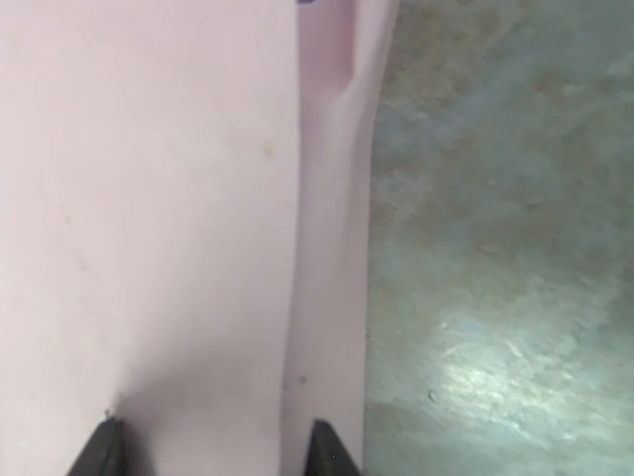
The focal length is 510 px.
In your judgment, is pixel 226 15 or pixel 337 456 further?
pixel 337 456

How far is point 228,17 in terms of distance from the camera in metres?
0.06

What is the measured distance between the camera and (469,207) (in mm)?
138

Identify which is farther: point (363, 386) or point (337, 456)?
point (363, 386)

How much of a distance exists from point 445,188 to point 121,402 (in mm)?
91

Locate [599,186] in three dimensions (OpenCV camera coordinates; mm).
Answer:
(62, -12, 128)

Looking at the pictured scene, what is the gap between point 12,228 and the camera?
0.283ft

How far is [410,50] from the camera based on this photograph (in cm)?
13.1

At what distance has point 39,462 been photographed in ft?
0.34

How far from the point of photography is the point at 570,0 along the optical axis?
119mm

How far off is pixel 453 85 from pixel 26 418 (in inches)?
4.73

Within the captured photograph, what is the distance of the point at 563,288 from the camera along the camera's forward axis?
0.449 ft

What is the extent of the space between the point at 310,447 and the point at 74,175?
0.182ft

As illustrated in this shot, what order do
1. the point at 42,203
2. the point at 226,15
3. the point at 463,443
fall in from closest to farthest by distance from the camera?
the point at 226,15 → the point at 42,203 → the point at 463,443

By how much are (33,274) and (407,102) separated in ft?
0.32

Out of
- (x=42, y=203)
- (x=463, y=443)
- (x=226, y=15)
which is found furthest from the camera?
(x=463, y=443)

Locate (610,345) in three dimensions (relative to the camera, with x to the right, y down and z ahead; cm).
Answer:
(6.6, 2.2, 13.8)

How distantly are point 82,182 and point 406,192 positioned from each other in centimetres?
8.9

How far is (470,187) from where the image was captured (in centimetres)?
13.7

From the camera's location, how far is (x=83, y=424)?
0.317 ft

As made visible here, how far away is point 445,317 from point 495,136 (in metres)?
0.05

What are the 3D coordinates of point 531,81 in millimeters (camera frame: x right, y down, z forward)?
(48, -34, 126)
